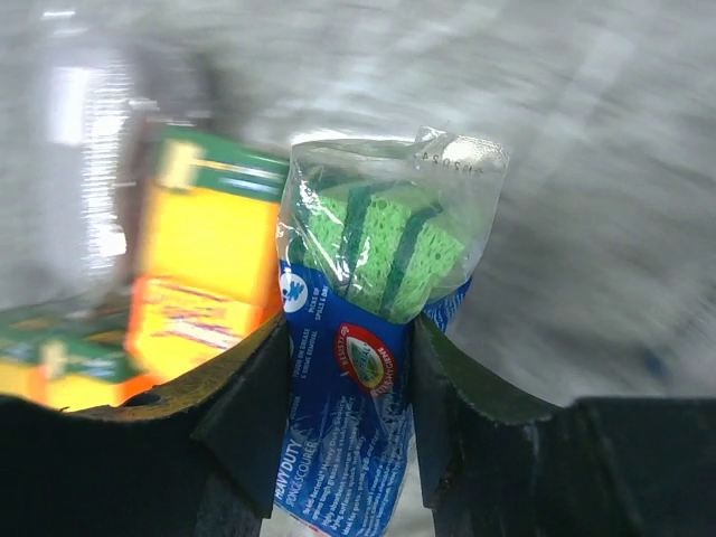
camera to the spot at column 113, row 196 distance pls roughly 12.5in
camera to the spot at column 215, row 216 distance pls roughly 7.4in
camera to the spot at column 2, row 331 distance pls roughly 10.8in
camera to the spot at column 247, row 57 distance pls roughly 10.0in
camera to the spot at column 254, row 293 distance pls roughly 7.2in
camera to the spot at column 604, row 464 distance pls roughly 1.2in
